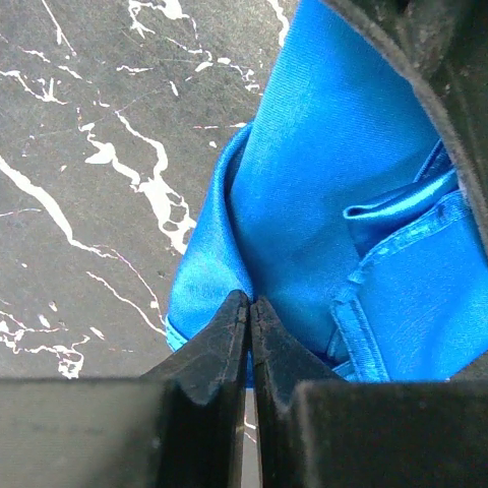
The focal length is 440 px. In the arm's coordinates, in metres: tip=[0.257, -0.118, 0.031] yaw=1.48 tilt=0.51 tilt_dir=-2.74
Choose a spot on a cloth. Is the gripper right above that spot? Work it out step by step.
Cloth: pixel (337, 233)
Going straight down, the gripper lands at: (261, 275)
Gap right in the image ≈ 0.027 m
Gap up in the image ≈ 0.026 m
Image right, in the arm's axes = (cos(yaw), sin(yaw)) = (cos(1.48), sin(1.48)) = (0.091, 0.996)
Image up, in the arm's axes = (-sin(yaw), cos(yaw)) = (-0.996, 0.091)
Move = gap right × image right + gap up × image up = 0.027 × (0.091, 0.996) + 0.026 × (-0.996, 0.091) = (-0.023, 0.029) m
Goal = tip + move = (0.257, -0.118) + (-0.023, 0.029) = (0.234, -0.089) m
Distance to move = √((-0.023)² + 0.029²) = 0.037 m
Lined up (within 0.02 m)? 0.037 ≥ 0.02, so no
